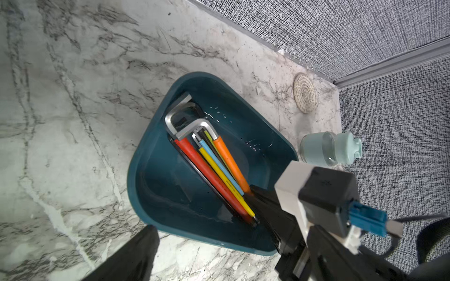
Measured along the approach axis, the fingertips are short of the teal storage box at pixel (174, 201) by 8.9 centimeters.
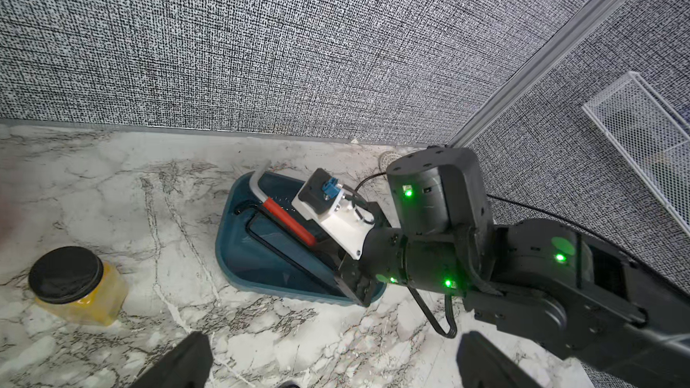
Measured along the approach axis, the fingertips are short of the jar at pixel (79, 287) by 9.5 centimeters.
